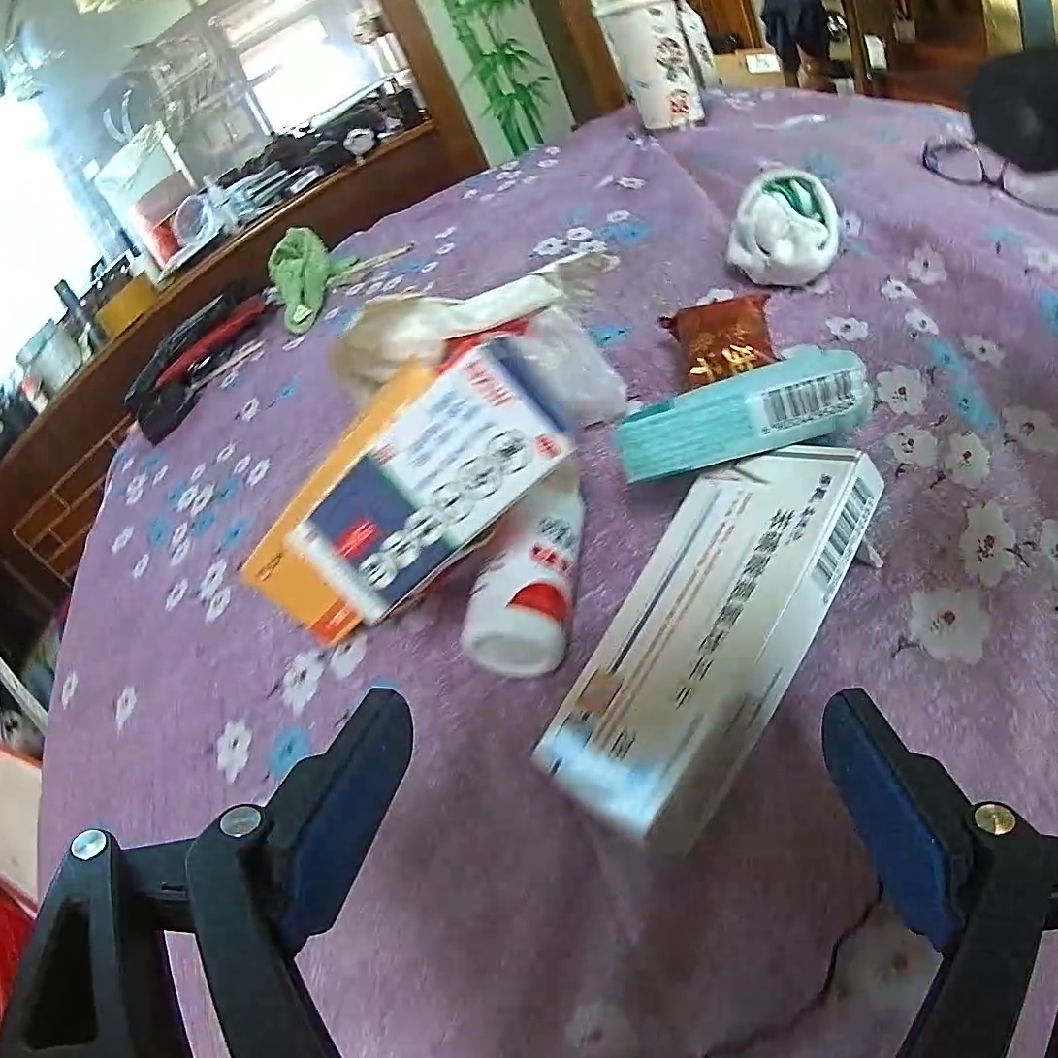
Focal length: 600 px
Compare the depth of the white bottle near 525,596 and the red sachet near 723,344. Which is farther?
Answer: The red sachet lies farther out.
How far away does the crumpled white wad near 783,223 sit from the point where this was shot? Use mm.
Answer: 247 mm, roughly.
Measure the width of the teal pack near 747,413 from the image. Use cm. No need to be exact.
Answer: Something like 2 cm.
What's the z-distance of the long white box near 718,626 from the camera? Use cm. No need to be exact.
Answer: Estimated at 14 cm.
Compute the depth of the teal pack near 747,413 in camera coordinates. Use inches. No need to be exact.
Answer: Depth: 6 in.
